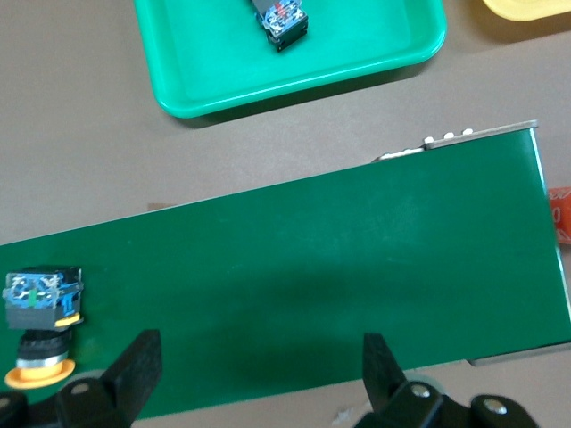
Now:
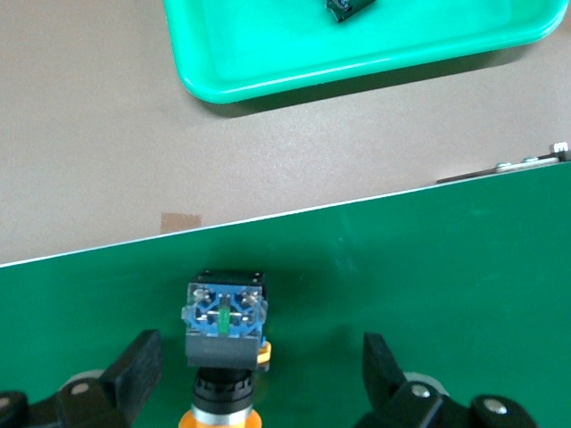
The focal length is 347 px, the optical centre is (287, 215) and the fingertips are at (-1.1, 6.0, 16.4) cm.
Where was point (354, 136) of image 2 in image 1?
[293, 139]
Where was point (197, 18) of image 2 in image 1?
[170, 54]
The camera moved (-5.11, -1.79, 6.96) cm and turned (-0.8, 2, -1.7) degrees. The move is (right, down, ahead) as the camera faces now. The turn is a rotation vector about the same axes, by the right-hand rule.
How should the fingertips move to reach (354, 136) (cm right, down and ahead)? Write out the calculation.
Match in image 1: (293, 139)
Lens distortion: small
Corrected for the turn = (293, 139) rotated by (0.8, -2, 1.7) degrees = (283, 134)
Shift in x = 283 - 354 = -71 px
Pixels from centre = 283 - 287 = -4 px
Depth = (focal length · move right - pixels from centre · move ahead) / shift = (347 · (-5.11) - (-4) · 6.96) / (-71) = (-1773.17 - (-27.84)) / (-71) = -1745.33 / (-71) = 24.6 cm
Right of the camera = (x - centre x) · depth / focal length = (354 - 287) · 24.6 / 347 = 4.7 cm
Down from the camera = (y - centre y) · depth / focal length = (136 - 215) · 24.6 / 347 = -5.6 cm
From the fingertips = (right, down, depth) - fingertips = (4.7, -5.6, 24.6) - (-1.1, 6.0, 16.4) = (5.8, -11.6, 8.2) cm
Between the fingers? no
